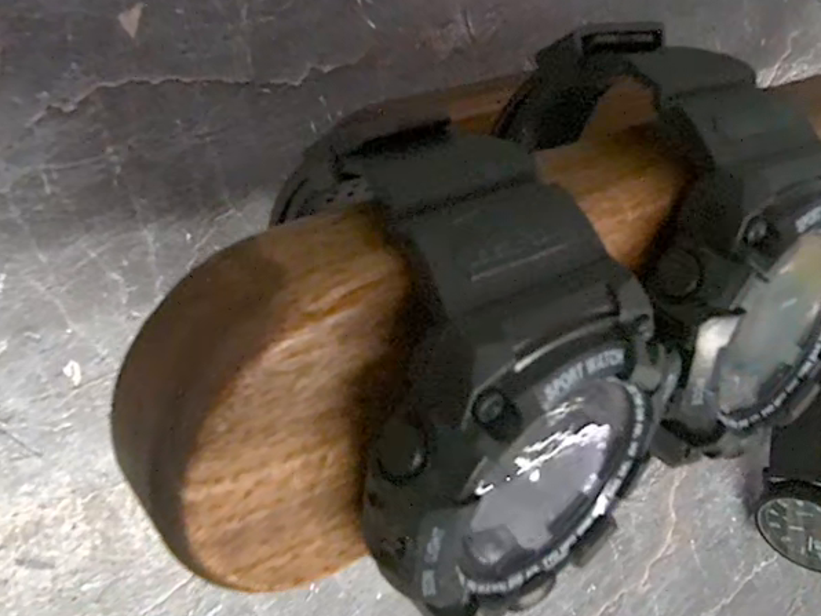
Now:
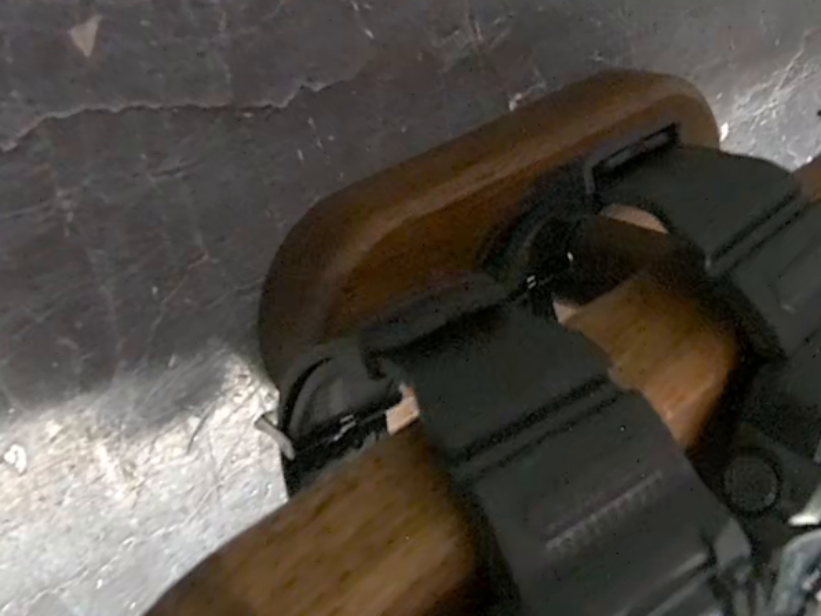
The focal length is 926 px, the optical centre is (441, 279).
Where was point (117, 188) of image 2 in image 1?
[157, 147]
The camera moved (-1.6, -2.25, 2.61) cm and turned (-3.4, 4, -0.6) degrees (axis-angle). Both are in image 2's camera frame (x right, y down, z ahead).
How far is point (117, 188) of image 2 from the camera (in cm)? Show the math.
Same point in image 1: (157, 147)
Lens distortion: small
Without the rotation = (157, 147) rotated by (3.4, -4, 0.6) degrees = (83, 83)
Parallax in y = 83 − 188 = -105 px
Pixels from centre = 83 − 279 = -196 px
Depth = (focal length × move down − pixels from centre × move ahead) ÷ parallax = (926 × (-2.25) − (-196) × 2.61) ÷ (-105) = (-2083.5 − (-511.56)) ÷ (-105) = -1571.94 ÷ (-105) = 15.0 cm
